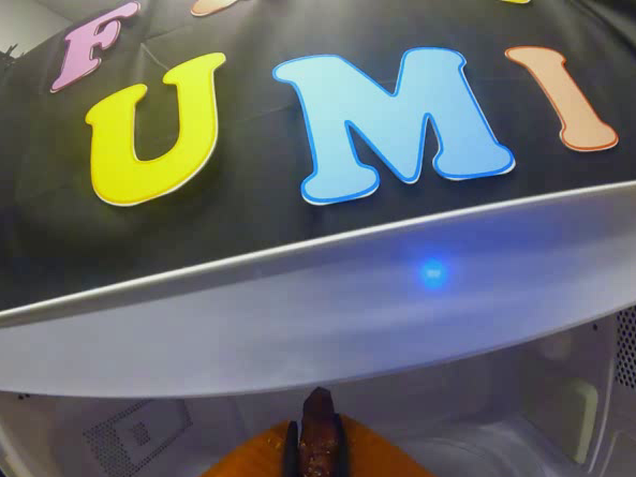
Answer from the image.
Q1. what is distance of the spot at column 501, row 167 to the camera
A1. 471 millimeters, roughly.

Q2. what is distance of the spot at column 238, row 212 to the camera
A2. 500 millimeters, roughly.

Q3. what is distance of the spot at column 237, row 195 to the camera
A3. 505 millimeters, roughly.

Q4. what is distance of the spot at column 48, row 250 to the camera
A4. 512 millimeters, roughly.

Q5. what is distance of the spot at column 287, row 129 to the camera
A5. 519 millimeters, roughly.

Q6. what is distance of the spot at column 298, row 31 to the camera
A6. 570 millimeters, roughly.

